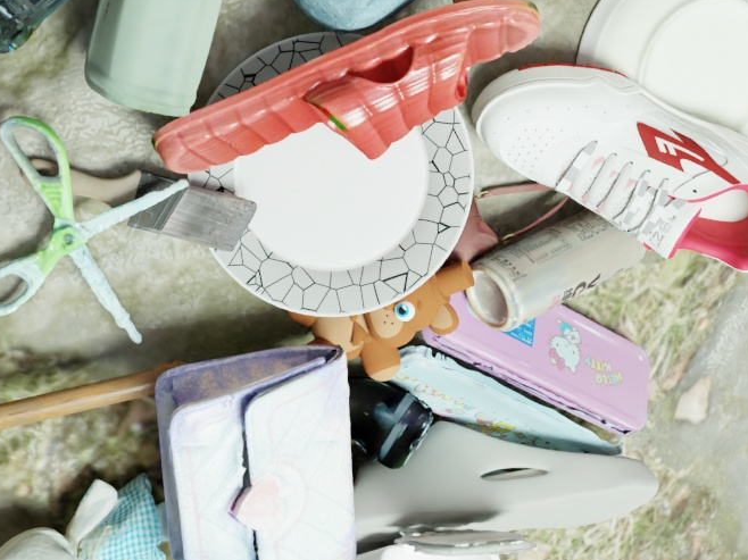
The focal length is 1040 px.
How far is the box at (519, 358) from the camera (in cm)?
81.0
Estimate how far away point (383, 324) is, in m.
0.691
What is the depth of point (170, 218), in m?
0.672
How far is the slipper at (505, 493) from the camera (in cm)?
80.4
